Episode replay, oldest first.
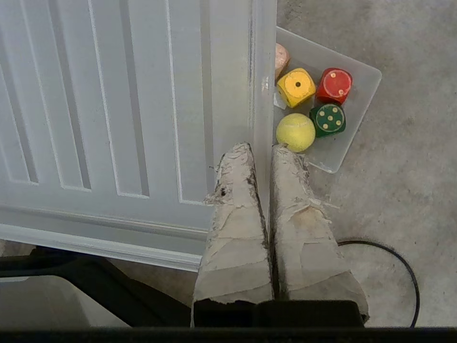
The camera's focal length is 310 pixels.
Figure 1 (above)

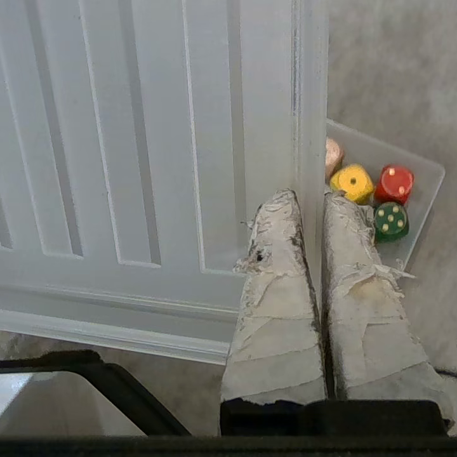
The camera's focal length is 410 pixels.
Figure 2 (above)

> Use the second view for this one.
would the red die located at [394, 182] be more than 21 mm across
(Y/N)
Y
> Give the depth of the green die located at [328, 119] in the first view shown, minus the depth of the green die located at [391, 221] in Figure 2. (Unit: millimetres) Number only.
-85
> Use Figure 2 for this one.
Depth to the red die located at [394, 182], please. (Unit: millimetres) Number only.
596
